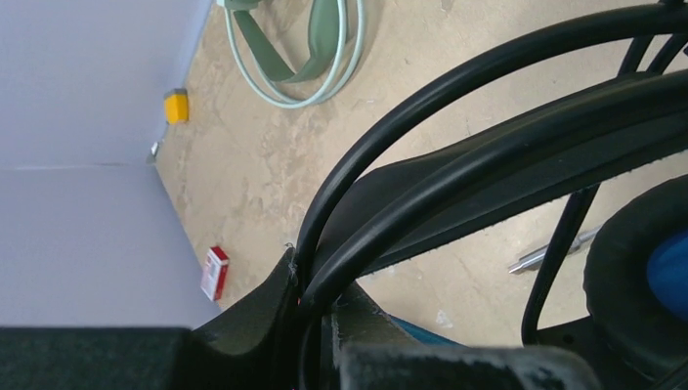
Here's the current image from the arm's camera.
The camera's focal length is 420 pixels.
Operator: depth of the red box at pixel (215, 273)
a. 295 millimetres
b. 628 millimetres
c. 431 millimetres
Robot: b
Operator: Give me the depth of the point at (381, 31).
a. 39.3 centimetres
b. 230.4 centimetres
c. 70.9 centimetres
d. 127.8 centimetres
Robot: a
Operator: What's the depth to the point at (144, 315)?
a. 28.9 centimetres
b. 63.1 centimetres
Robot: b
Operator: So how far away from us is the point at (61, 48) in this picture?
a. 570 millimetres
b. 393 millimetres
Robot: a
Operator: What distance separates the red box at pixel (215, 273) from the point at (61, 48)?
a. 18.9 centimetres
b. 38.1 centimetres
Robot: b
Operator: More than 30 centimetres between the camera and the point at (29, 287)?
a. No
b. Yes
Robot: b
